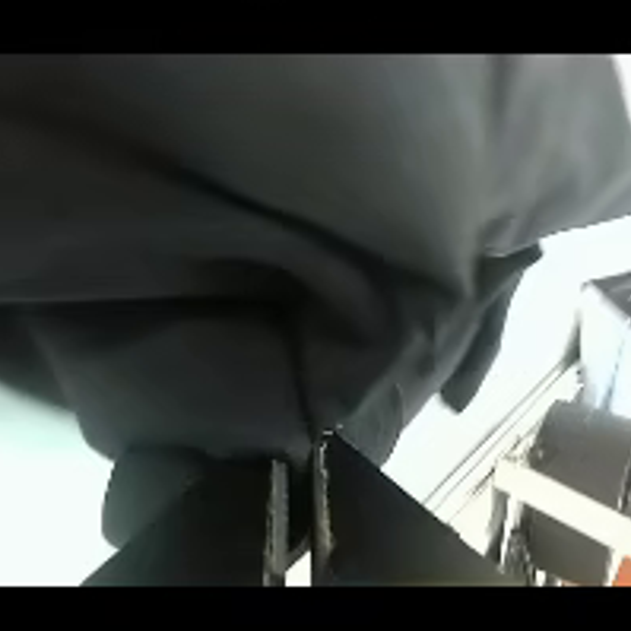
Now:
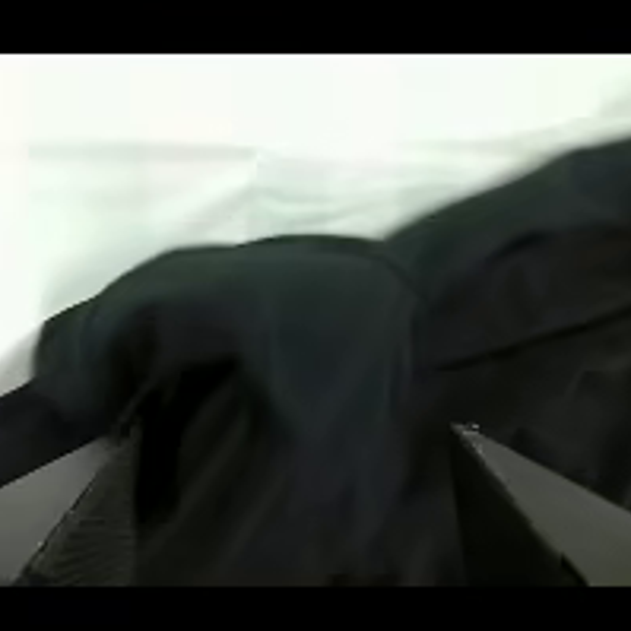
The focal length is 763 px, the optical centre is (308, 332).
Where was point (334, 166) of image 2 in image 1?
out of view
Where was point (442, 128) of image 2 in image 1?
out of view
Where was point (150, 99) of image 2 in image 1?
out of view
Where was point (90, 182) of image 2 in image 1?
out of view
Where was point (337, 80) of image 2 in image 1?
out of view
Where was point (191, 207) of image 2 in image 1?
out of view
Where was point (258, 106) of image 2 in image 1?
out of view
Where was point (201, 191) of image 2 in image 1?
out of view
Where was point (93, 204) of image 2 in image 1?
out of view
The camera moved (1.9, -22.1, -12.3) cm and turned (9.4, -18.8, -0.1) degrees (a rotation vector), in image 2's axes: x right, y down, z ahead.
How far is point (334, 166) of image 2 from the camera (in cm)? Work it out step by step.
Same point in image 1: out of view, so can't triangulate
Estimated depth ≈ 29.9 cm
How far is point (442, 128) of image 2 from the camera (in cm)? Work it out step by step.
Same point in image 1: out of view, so can't triangulate
Estimated depth ≈ 33.5 cm
